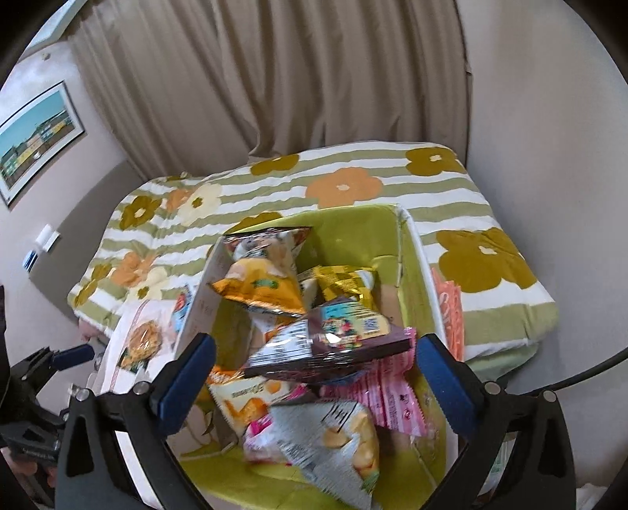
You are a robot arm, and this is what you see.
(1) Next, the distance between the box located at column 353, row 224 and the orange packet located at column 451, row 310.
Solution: Looks like 17.0 cm.
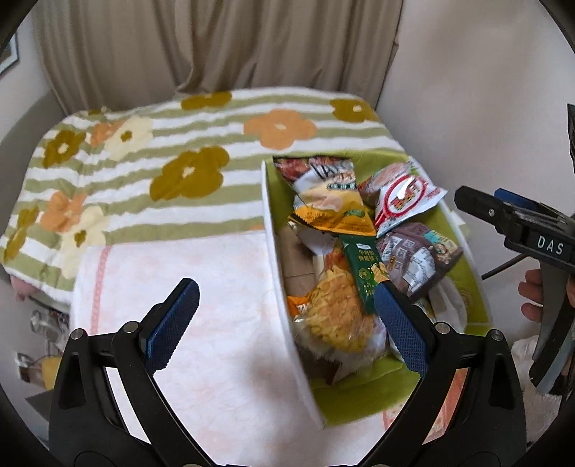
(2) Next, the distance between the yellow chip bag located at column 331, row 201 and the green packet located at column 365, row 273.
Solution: Looks like 8.4 cm.
